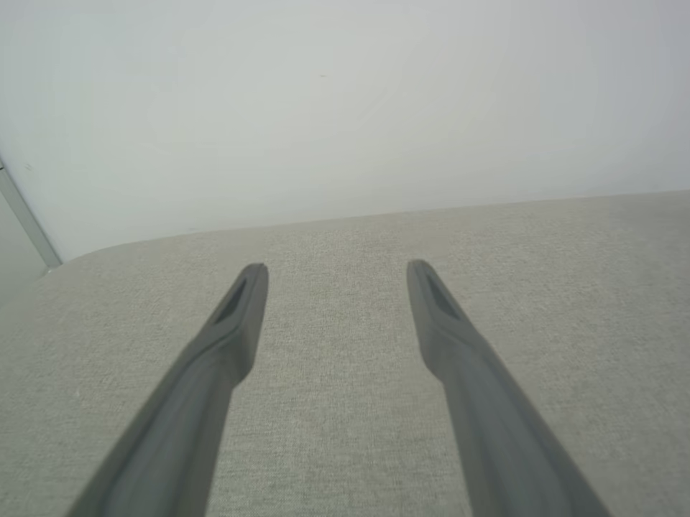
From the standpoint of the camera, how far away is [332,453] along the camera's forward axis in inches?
7.56

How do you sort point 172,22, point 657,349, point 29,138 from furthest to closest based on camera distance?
point 29,138
point 172,22
point 657,349

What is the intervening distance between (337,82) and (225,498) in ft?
1.710

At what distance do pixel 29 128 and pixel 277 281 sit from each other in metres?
0.562

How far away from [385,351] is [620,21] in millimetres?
599

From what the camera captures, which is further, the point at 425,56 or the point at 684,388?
the point at 425,56

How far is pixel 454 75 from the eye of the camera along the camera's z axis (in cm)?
51.4

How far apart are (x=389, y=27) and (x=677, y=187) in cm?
59.2

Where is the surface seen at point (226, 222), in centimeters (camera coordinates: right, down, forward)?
(-21.7, -6.6, 65.2)

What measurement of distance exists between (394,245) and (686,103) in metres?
0.583

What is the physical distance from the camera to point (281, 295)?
314mm

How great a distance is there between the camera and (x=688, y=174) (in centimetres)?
59.0

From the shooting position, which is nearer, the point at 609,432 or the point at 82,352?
the point at 609,432

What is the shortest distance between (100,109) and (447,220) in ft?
1.838

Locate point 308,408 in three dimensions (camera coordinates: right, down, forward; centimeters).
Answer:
(-2.2, 9.1, 21.6)

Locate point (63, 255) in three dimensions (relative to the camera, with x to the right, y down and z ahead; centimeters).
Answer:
(-55.9, -0.5, 69.8)

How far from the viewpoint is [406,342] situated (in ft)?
0.819

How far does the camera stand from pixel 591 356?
0.221m

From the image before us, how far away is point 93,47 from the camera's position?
500 mm

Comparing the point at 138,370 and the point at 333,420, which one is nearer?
the point at 333,420

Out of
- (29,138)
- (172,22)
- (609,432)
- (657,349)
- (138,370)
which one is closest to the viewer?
(609,432)

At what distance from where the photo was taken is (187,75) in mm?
520

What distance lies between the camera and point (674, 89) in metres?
0.516
